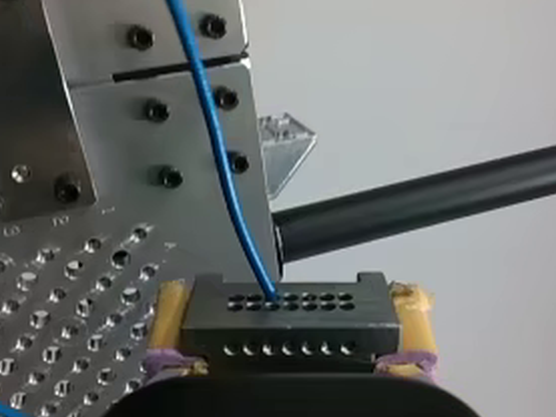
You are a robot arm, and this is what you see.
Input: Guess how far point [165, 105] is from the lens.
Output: 25.3cm
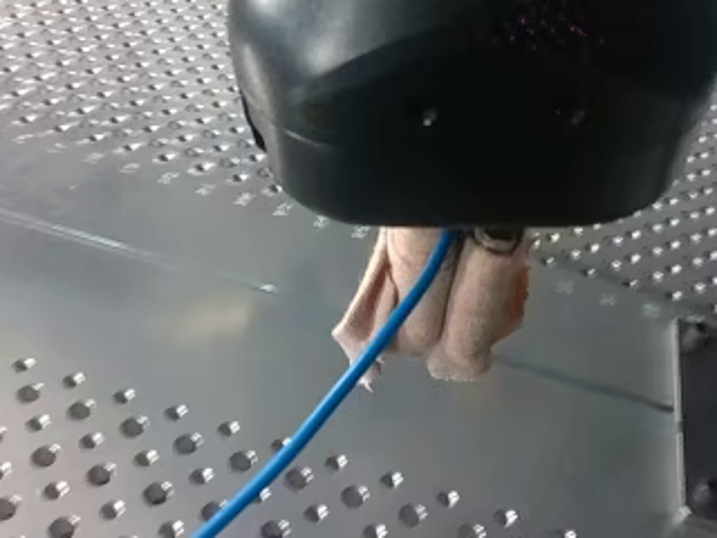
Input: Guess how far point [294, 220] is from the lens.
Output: 32.9cm
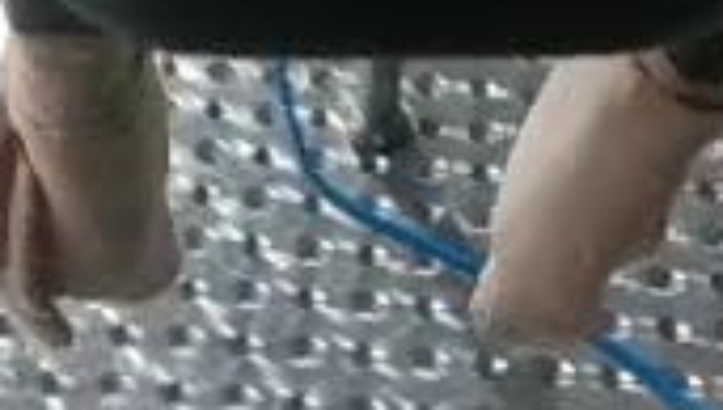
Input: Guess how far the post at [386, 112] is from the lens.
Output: 32.8cm
